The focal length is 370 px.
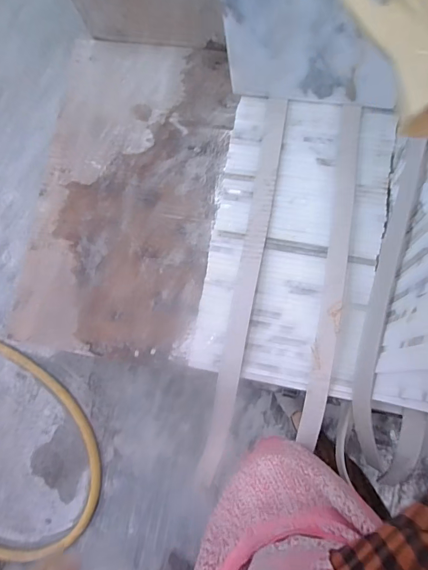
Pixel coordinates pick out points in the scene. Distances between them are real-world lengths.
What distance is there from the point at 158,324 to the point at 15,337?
0.418 meters

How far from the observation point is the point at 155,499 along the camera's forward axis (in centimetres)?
124.6

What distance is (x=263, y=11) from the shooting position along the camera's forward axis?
0.505 meters

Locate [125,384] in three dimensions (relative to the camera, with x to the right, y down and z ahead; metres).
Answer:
(-0.292, 0.330, 1.277)

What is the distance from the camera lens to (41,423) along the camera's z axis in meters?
1.327

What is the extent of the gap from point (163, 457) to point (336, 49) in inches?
47.82

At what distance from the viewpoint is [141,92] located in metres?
1.061

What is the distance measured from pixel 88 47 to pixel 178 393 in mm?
1146

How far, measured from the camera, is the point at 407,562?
20.1 centimetres

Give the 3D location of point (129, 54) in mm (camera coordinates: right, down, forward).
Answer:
(-262, -715, 1091)

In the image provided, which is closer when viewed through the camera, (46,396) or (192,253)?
(192,253)

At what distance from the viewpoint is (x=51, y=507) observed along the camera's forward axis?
1.312 meters

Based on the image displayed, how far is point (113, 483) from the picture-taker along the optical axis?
1.275 metres

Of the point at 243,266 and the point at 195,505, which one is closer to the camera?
the point at 243,266

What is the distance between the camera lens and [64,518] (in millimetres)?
1318

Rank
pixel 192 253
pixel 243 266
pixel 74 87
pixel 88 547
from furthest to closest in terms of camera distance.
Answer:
pixel 88 547, pixel 74 87, pixel 192 253, pixel 243 266

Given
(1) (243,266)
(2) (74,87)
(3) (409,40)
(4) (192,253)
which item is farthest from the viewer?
(2) (74,87)

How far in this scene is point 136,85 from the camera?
106.8 cm

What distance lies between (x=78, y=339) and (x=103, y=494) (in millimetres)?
574

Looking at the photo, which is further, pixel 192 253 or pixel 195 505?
pixel 195 505

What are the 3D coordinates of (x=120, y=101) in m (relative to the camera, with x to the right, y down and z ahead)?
(-0.280, -0.554, 1.074)

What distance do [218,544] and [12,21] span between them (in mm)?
1763

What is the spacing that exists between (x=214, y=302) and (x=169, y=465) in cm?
79.0
